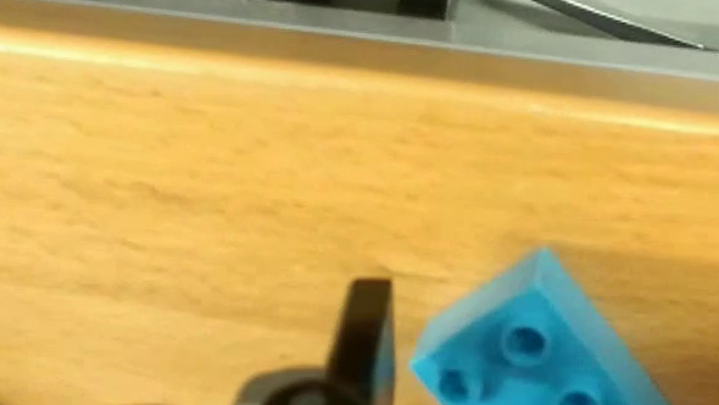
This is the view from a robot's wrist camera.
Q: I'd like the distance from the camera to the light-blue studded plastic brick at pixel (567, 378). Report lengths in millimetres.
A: 167mm
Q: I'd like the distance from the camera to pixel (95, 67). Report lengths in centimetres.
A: 18.5cm
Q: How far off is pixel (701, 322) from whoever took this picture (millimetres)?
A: 168mm
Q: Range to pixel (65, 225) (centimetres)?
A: 20.0cm
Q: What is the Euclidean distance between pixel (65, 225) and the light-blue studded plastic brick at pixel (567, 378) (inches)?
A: 4.4in
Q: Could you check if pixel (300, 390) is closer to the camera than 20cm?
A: yes
